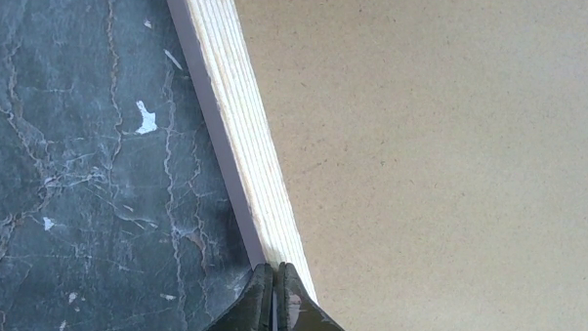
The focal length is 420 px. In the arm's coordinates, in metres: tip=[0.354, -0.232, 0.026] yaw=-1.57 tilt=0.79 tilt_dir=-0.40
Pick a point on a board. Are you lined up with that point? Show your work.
Board: pixel (476, 107)
Going straight down, the gripper lands at: (258, 261)
Offset right in the image ≈ 0.107 m
Offset up in the image ≈ 0.062 m
Image right, in the arm's axes = (cos(yaw), sin(yaw)) = (cos(-1.57), sin(-1.57)) = (0.001, -1.000)
Image up, in the arm's axes = (-sin(yaw), cos(yaw)) = (1.000, 0.001)
Move = offset right × image right + offset up × image up = 0.107 × (0.001, -1.000) + 0.062 × (1.000, 0.001) = (0.062, -0.107) m
Goal = tip + move = (0.354, -0.232) + (0.062, -0.107) = (0.416, -0.339) m
Length of the move = √(0.062² + (-0.107)²) = 0.124 m
Lined up (within 0.02 m)? 0.124 ≥ 0.02, so no
